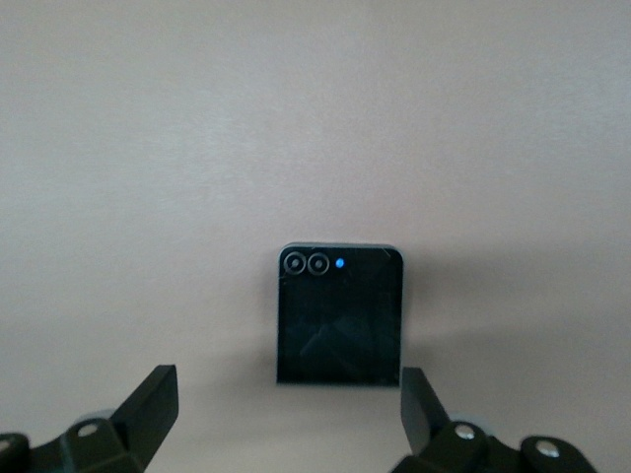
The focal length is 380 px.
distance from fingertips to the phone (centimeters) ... 7
